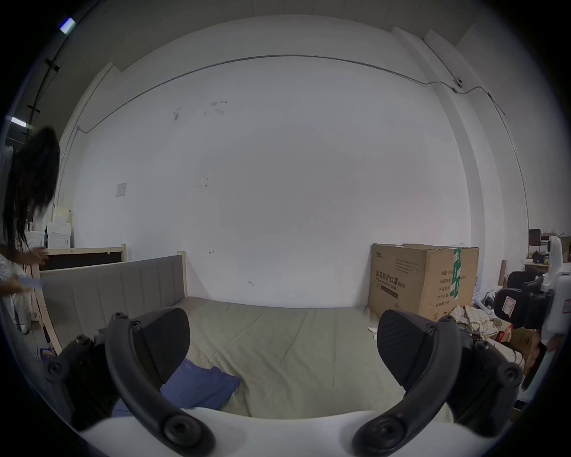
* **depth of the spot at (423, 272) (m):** 0.6
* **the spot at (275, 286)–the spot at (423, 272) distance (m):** 1.0
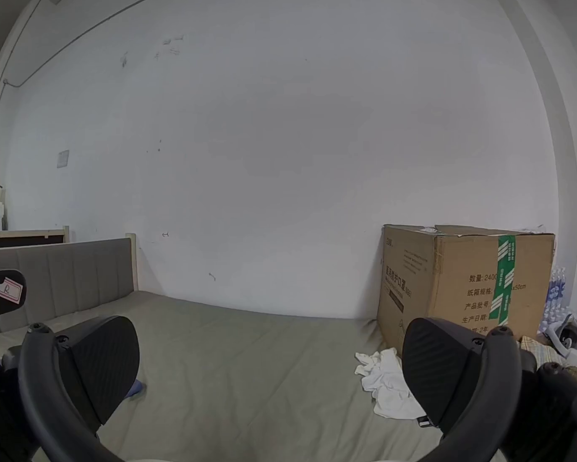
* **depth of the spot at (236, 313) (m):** 1.2
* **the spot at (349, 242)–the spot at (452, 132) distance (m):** 0.9
